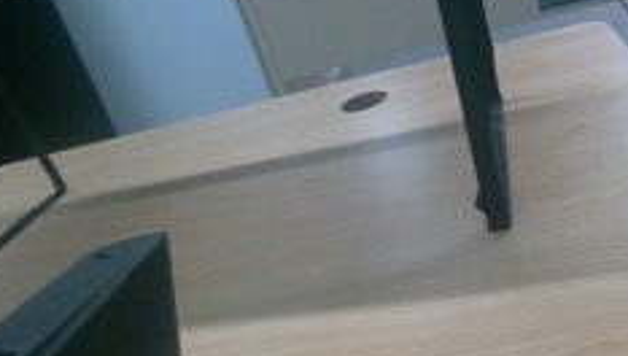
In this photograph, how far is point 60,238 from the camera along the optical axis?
462mm

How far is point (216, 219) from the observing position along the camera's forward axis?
1.315ft

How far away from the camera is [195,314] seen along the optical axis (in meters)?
0.302

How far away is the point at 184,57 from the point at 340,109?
148.0cm

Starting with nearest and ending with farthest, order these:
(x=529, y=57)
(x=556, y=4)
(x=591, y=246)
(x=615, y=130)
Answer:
(x=591, y=246)
(x=615, y=130)
(x=529, y=57)
(x=556, y=4)

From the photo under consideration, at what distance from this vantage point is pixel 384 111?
48.5cm

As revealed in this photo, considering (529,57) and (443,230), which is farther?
(529,57)

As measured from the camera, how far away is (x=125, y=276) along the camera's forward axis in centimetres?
8.0

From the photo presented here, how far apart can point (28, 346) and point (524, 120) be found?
36.4 cm

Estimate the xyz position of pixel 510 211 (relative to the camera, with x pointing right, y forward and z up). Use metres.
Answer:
(0.100, 0.287, -0.017)

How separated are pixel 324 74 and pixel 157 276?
1778mm

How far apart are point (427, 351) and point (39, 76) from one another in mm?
1872

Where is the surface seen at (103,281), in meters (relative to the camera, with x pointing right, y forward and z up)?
(-0.027, 0.078, -0.014)

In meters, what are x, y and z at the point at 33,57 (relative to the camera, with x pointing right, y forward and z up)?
(-0.812, 1.835, 0.347)

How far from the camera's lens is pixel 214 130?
0.591m

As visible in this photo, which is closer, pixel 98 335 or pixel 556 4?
pixel 98 335

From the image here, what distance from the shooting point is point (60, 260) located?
1.399 ft

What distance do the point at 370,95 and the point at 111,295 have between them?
1.558 ft

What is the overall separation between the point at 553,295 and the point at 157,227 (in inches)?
11.19

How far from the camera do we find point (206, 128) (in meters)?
0.607

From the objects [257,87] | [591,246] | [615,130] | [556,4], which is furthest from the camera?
[257,87]

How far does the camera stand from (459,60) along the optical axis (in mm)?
232
